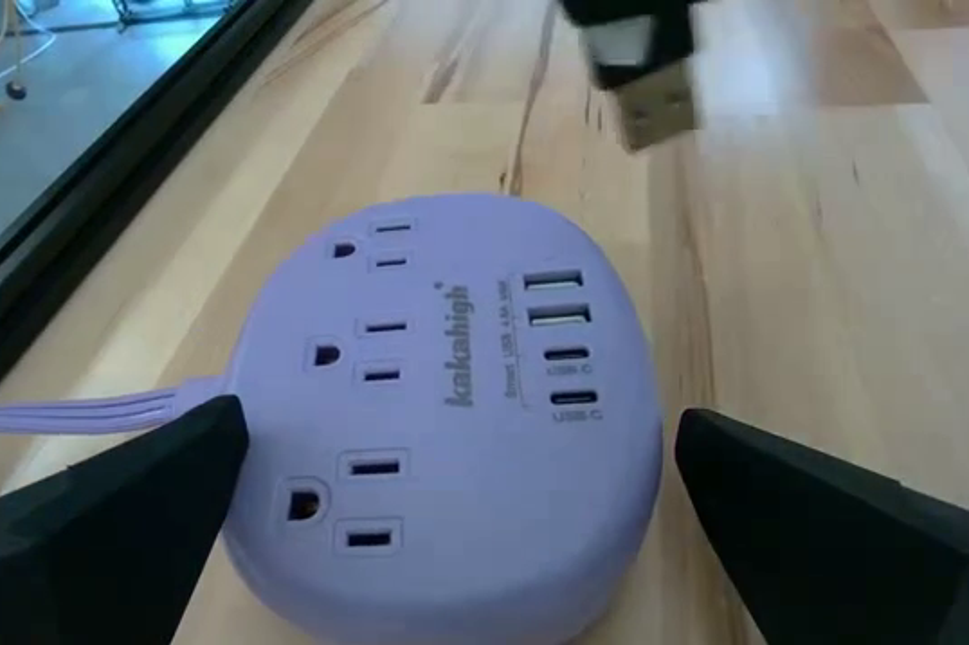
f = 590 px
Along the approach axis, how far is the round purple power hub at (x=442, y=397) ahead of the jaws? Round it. Roughly 0.01 m.
